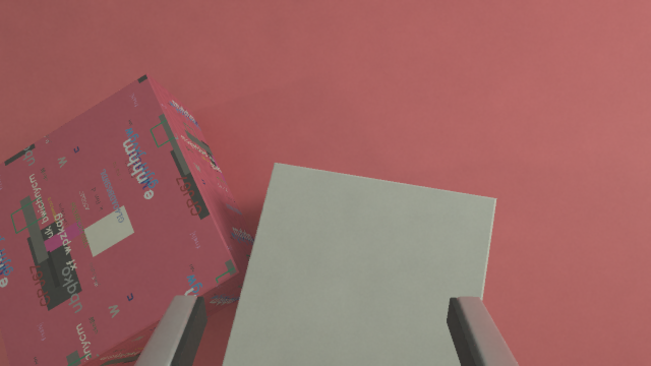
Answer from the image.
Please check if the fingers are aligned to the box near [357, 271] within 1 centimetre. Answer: nope
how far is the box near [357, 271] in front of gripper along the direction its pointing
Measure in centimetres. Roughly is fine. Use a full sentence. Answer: The approach-axis offset between the TCP and the box near [357, 271] is 5 centimetres.
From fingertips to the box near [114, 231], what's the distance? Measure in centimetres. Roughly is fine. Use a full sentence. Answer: The straight-line distance between the gripper tips and the box near [114, 231] is 14 centimetres.
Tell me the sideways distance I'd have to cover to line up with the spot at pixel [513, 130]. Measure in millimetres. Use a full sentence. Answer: Lining my fingers up with the spot at pixel [513, 130] takes a sideways move of 102 millimetres right.
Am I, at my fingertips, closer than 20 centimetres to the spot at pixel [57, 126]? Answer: nope
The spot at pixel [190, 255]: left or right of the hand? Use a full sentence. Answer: In the photo, the spot at pixel [190, 255] is found to the left of the gripper.
